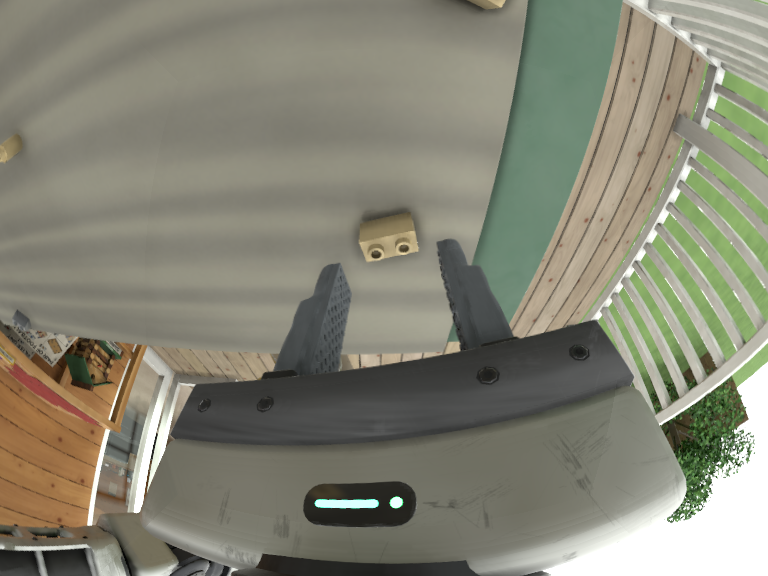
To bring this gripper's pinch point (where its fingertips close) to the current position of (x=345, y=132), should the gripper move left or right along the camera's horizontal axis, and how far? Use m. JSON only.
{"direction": "left", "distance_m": 0.024}

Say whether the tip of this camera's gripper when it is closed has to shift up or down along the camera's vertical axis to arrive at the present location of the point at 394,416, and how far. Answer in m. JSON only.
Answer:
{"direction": "down", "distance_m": 0.034}

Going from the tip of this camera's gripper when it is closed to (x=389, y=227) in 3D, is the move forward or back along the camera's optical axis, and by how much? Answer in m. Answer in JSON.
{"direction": "forward", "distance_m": 0.020}

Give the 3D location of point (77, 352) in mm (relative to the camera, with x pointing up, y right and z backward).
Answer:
(-288, -1371, -847)

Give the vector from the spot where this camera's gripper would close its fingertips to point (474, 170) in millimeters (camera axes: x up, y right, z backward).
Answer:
(56, 47, -6)

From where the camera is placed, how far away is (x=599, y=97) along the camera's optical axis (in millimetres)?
127

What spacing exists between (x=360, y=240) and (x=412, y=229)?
3.0cm

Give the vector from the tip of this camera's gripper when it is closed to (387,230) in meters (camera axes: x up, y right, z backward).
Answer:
(0.023, -0.002, -0.019)

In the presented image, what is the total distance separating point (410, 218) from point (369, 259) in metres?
0.034

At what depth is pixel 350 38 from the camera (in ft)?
0.342

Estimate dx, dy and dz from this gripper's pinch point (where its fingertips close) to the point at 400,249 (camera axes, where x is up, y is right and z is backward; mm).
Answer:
(12, 5, -20)

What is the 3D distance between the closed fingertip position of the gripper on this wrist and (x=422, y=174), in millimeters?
56

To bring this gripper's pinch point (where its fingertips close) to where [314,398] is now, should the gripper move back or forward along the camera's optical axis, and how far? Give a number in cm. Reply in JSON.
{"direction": "back", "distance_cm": 8.9}

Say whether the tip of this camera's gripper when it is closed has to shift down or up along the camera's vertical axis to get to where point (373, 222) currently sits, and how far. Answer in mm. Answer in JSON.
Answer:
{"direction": "up", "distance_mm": 30}

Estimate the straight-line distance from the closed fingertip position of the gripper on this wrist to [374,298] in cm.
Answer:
8.5

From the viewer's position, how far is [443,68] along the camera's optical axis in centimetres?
11.6

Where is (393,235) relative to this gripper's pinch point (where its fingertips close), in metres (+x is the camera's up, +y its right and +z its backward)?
(0.019, 0.001, -0.015)

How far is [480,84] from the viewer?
12.1cm

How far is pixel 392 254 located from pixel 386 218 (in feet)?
0.073

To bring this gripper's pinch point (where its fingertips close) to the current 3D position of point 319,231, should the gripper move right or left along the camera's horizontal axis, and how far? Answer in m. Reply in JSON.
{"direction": "left", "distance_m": 0.044}
